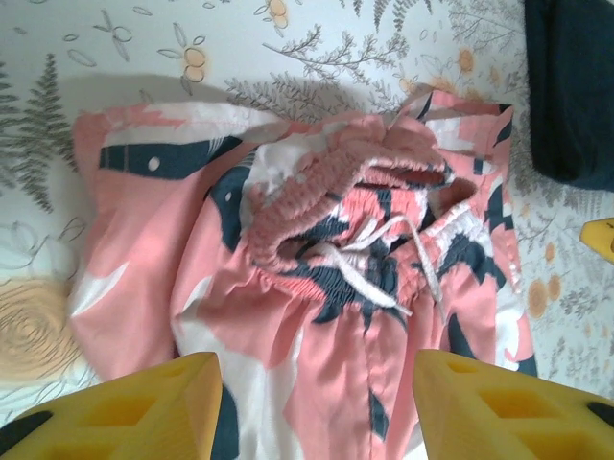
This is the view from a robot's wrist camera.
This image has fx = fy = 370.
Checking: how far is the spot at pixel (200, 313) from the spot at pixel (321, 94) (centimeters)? 14.4 centimeters
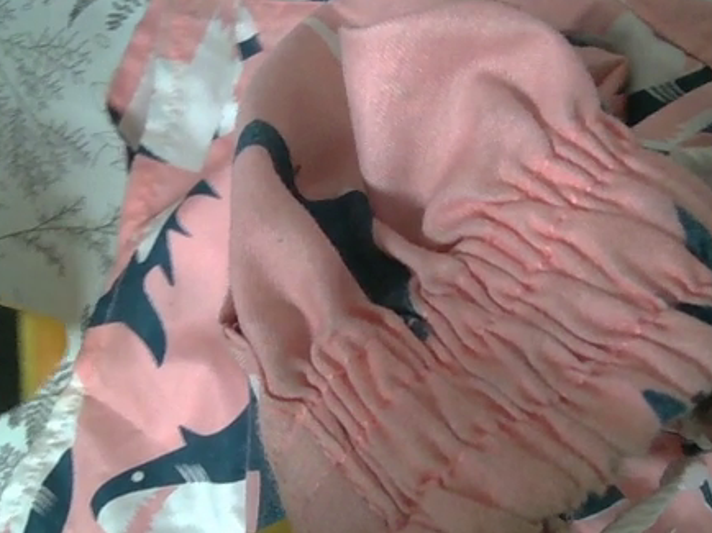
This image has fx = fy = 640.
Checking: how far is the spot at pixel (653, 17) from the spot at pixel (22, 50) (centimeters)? 28.4 centimeters
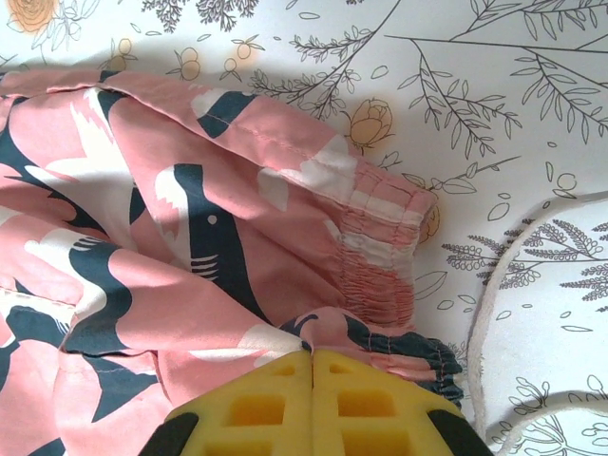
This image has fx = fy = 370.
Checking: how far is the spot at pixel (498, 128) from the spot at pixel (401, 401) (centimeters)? 10.8 centimeters
